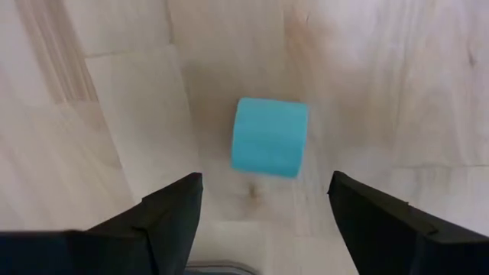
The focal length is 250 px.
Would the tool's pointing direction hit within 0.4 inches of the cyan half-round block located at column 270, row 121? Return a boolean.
false

